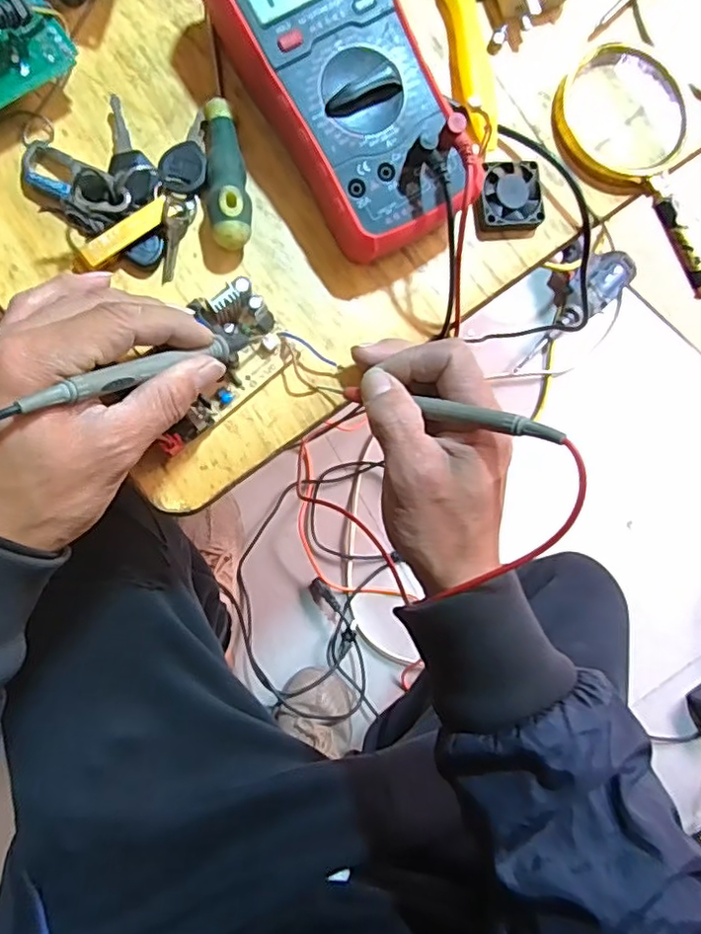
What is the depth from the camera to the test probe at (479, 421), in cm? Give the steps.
Edge pixels: (418, 407), (565, 435)
Physical span across the line of sight ≈ 7.7 cm
Span in pixels = √((565 − 418)² + (435 − 407)²) = 150 px
Focal length ≈ 610 px
Distance from the camera = focal length × physical span ÷ span in pixels = 610 × 7.7 ÷ 150 = 31.3 cm
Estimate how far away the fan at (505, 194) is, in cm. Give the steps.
Edge pixels: (509, 161), (509, 235)
Physical span across the line of sight ≈ 4.6 cm
Span in pixels = 235 − 161 = 74 px
Distance from the camera = focal length × physical span ÷ span in pixels = 610 × 4.6 ÷ 74 = 37.9 cm
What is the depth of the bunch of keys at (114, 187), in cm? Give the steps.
Edge pixels: (20, 183), (206, 183)
Physical span across the line of sight ≈ 10.2 cm
Span in pixels = 206 − 20 = 186 px
Distance from the camera = focal length × physical span ÷ span in pixels = 610 × 10.2 ÷ 186 = 33.5 cm
